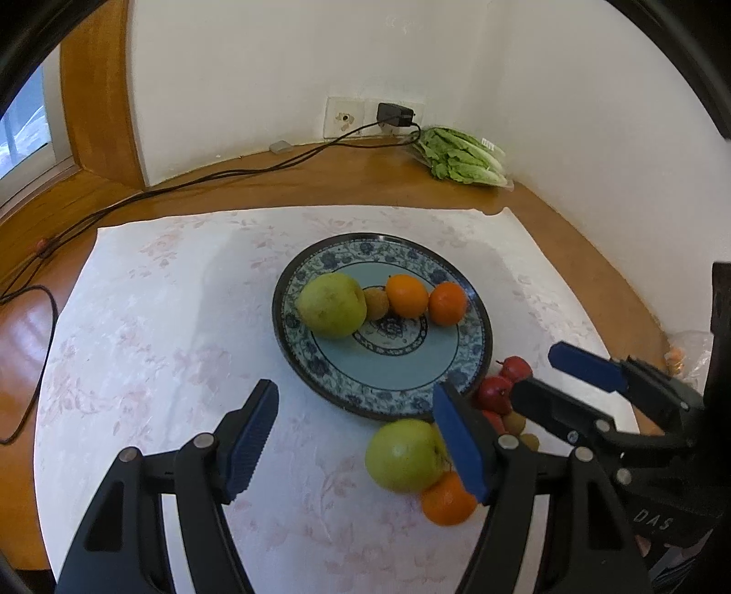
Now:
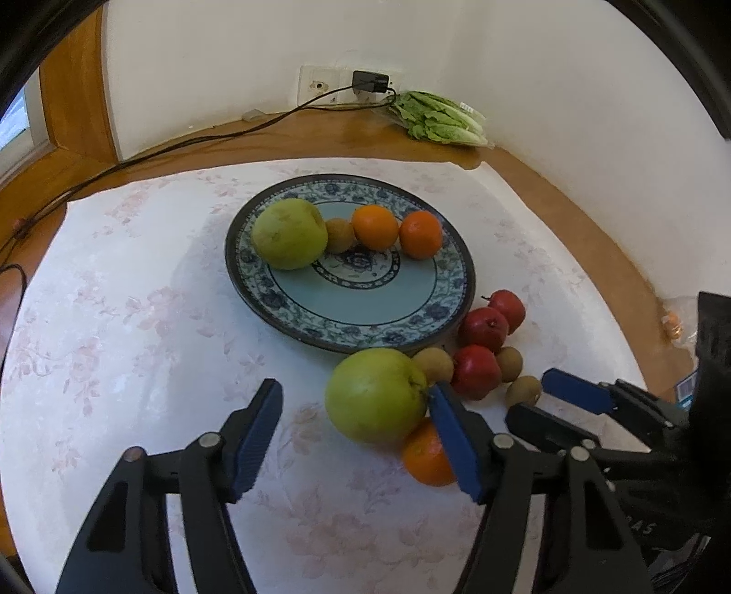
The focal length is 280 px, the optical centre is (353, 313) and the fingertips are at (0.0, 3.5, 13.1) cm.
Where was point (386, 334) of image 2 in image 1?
[413, 399]
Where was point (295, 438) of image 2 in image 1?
[335, 484]
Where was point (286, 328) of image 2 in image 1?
[331, 396]
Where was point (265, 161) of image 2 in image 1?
[298, 206]
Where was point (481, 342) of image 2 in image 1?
[492, 409]
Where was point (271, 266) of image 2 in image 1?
[314, 332]
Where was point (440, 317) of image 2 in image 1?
[459, 383]
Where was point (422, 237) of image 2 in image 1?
[449, 310]
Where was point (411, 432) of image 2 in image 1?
[431, 484]
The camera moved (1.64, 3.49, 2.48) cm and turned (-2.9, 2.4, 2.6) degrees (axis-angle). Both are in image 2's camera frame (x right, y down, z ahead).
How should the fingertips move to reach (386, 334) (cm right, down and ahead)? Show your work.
Match in image 1: (413, 399)
Lens distortion: too large to triangulate
Depth ≈ 15.7 cm
Right of the camera = (x - centre x) · depth / focal length = (386 - 353) · 15.7 / 280 = 1.9 cm
Down from the camera = (y - centre y) · depth / focal length = (334 - 313) · 15.7 / 280 = 1.2 cm
Offset = (right, down, depth) - fingertips = (1.9, 1.2, 15.7) - (0.0, 3.5, 13.1) = (1.9, -2.3, 2.6) cm
If I closed now, would that point be between the fingertips? no
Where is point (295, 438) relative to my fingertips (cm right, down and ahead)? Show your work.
Match in image 1: (335, 484)
Lens distortion: too large to triangulate
Depth ≈ 12.4 cm
Right of the camera ≈ -2.8 cm
Down from the camera ≈ 6.0 cm
Offset = (right, down, depth) - fingertips = (-2.8, 6.0, 12.4) - (0.0, 3.5, 13.1) = (-2.8, 2.5, -0.7) cm
If I closed now, would that point be between the fingertips? no
